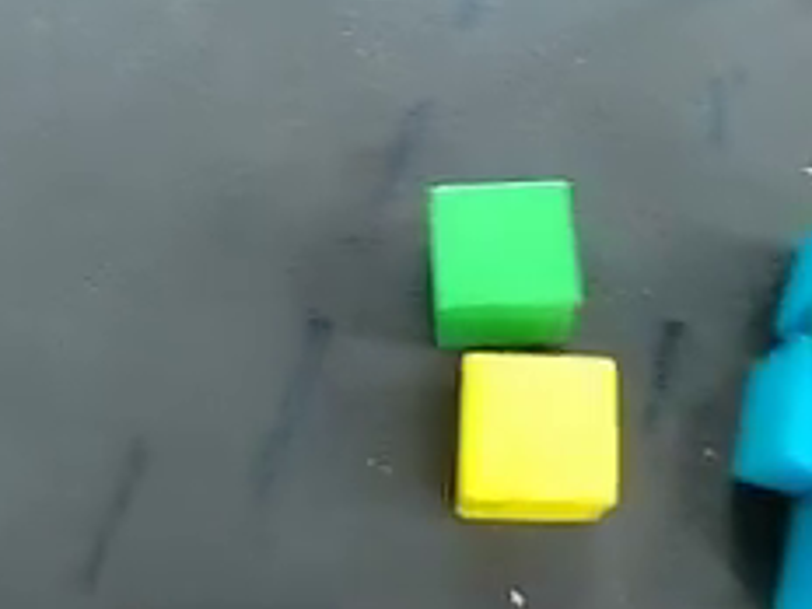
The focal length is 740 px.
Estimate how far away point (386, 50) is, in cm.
20.7
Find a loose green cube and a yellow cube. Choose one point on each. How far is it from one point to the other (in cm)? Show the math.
Loose green cube: pixel (505, 260), depth ≈ 15.5 cm
Yellow cube: pixel (533, 435), depth ≈ 14.4 cm
Gap in the image plane ≈ 3.7 cm
Depth gap = 15.5 - 14.4 = 1.1 cm
Total distance = sqrt(gap in the image plane^2 + depth gap^2) = sqrt(3.7^2 + 1.1^2) = 3.9 cm
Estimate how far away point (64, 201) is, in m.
0.197
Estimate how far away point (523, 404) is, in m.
0.146
